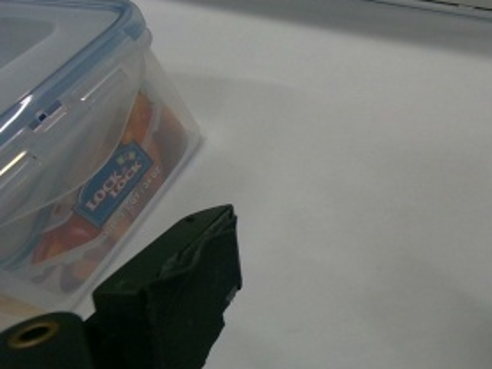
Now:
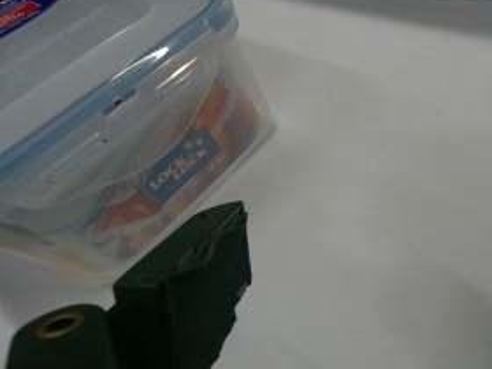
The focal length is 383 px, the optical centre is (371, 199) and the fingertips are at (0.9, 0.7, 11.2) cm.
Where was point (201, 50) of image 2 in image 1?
[121, 59]
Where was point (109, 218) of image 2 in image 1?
[47, 246]
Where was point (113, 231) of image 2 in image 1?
[53, 260]
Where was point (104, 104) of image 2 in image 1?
[28, 119]
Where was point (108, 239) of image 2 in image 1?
[48, 271]
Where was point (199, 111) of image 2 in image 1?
[127, 124]
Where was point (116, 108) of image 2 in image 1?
[42, 122]
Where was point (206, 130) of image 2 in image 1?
[137, 144]
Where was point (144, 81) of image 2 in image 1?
[68, 93]
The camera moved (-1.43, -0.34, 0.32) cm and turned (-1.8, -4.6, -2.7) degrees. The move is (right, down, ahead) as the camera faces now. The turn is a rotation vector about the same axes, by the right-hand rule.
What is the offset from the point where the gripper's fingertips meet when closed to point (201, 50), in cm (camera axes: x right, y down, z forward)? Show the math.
Same point in image 1: (121, 59)
Lens distortion: small
Without the rotation = (121, 59) rotated by (1.8, 4.6, 2.7) degrees = (167, 42)
Disparity in x = 167 - 201 = -34 px
Pixels from centre = 167 - 371 = -204 px
Depth = (focal length * move right - pixels from centre * move ahead) / disparity = (383 * (-1.43) - (-204) * 0.32) / (-34) = (-547.69 - (-65.28)) / (-34) = -482.41 / (-34) = 14.2 cm
Right of the camera = (x - centre x) * depth / focal length = (201 - 371) * 14.2 / 383 = -6.3 cm
Down from the camera = (y - centre y) * depth / focal length = (50 - 199) * 14.2 / 383 = -5.5 cm
From the fingertips = (right, down, depth) - fingertips = (-6.3, -5.5, 14.2) - (0.9, 0.7, 11.2) = (-7.2, -6.2, 3.0) cm
Would closing now pinch that exact spot? no
